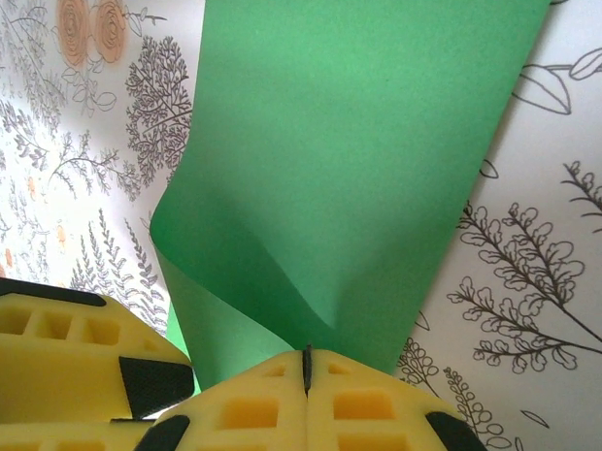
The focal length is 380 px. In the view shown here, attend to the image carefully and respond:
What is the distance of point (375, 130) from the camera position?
0.087 m

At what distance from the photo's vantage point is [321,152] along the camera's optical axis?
0.097 metres

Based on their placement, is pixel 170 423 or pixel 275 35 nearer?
pixel 170 423

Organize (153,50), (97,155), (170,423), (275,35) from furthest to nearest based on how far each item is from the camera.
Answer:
(97,155), (153,50), (275,35), (170,423)

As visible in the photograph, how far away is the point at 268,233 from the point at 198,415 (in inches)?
2.31

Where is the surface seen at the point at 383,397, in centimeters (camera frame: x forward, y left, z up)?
(7.0, -1.5, -3.2)

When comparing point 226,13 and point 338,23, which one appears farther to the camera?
point 226,13

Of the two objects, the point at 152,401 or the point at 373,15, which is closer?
the point at 373,15

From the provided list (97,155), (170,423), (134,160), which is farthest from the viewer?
(97,155)

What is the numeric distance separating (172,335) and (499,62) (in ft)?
0.507

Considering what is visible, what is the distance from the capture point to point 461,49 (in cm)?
7.3

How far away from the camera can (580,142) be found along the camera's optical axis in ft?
0.208

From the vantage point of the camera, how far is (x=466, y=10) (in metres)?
0.071

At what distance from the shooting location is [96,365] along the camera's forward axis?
10.8 cm

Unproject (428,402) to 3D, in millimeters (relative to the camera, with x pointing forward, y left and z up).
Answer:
(66, -22, -31)

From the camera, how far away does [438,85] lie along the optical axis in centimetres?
7.6

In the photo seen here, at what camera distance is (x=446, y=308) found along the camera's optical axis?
0.275ft

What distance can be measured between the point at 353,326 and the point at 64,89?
206 millimetres

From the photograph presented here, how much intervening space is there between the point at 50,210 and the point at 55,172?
3.3 centimetres

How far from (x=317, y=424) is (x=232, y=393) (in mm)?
19

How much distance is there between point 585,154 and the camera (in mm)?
63

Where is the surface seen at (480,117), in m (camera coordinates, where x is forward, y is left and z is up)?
(0.073, -0.035, 0.021)
